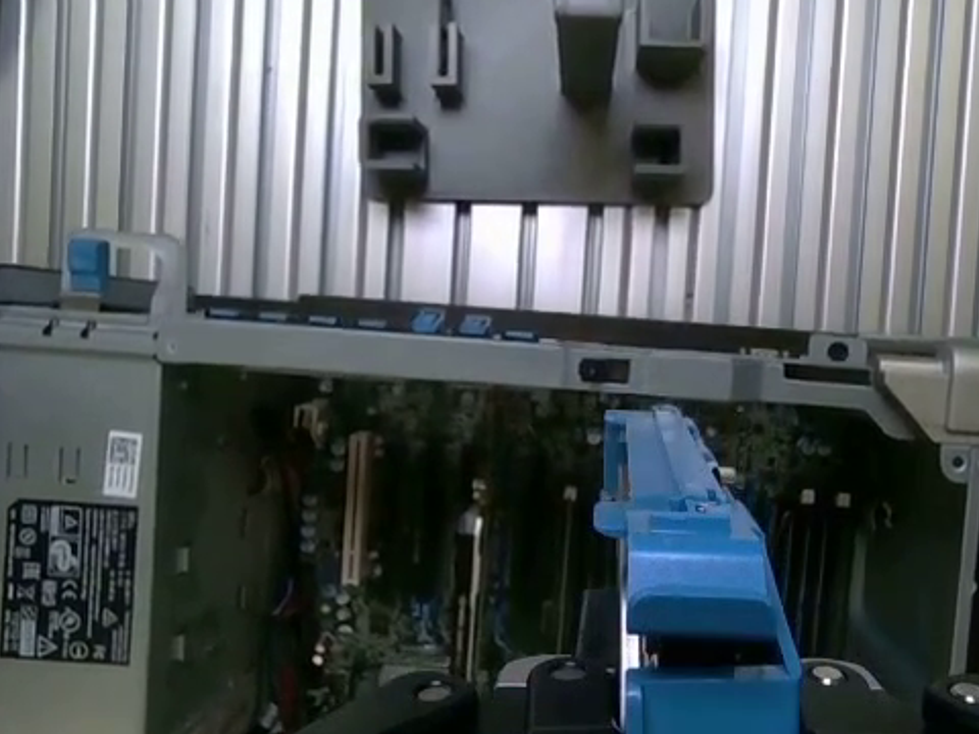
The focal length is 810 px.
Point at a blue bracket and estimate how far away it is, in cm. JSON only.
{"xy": [710, 728], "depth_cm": 10.3}
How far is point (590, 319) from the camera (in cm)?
46.2
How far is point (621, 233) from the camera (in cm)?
47.8
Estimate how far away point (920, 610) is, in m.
0.382
